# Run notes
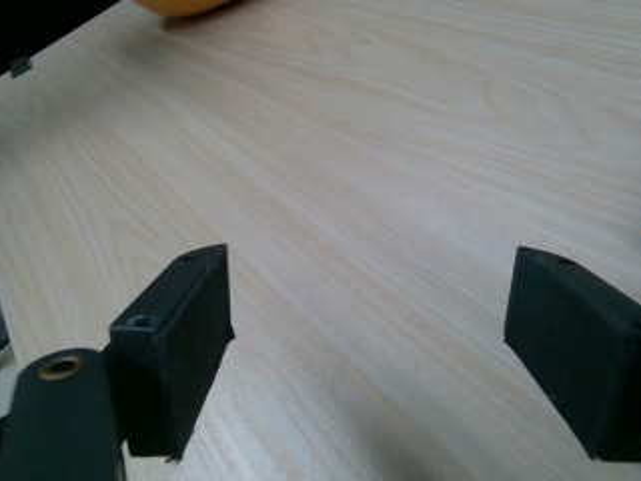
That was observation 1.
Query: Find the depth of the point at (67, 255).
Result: approximately 23.4 cm
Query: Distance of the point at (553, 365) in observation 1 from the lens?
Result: approximately 8.2 cm
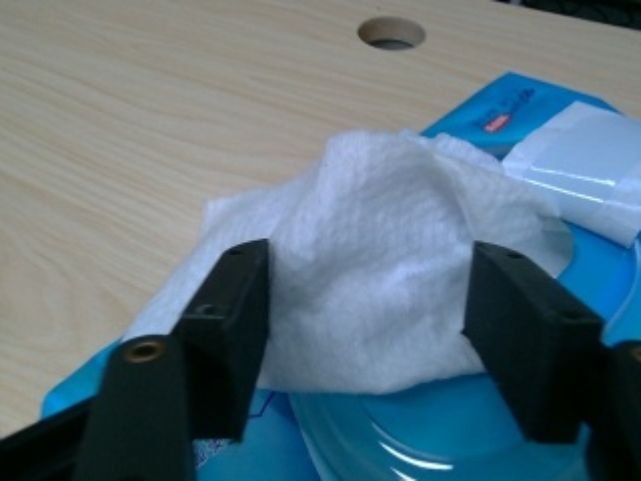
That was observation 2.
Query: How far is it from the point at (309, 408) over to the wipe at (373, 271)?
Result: approximately 3.4 cm
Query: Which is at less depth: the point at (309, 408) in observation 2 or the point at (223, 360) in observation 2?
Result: the point at (223, 360) in observation 2
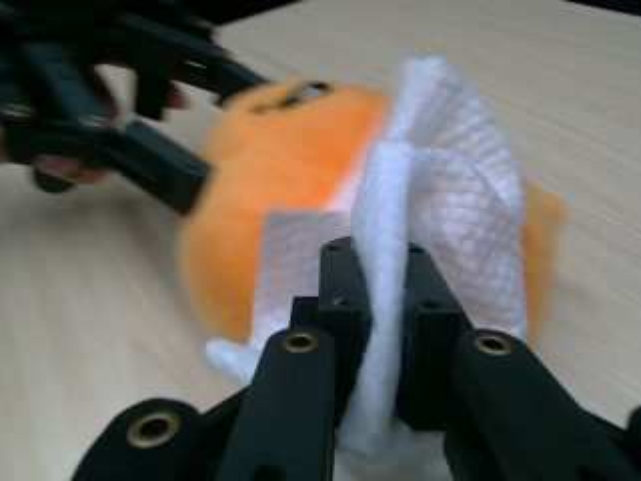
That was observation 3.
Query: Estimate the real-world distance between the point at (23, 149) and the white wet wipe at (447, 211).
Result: approximately 14.0 cm
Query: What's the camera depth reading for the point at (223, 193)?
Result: approximately 12.9 cm
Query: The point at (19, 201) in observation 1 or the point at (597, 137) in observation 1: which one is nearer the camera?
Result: the point at (597, 137) in observation 1
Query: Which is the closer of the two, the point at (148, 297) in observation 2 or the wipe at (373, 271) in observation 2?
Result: the wipe at (373, 271) in observation 2
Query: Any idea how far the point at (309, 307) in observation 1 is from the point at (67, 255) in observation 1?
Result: approximately 14.9 cm
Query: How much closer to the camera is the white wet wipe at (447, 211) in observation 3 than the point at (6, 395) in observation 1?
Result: 19.5 cm
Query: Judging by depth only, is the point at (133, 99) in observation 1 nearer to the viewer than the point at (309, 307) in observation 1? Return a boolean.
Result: false
